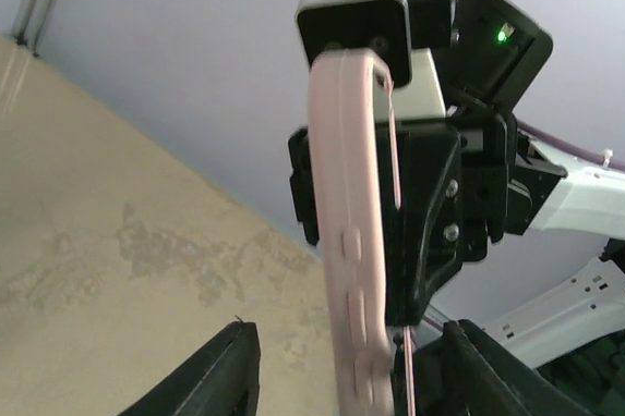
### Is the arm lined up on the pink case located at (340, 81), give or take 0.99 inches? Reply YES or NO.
NO.

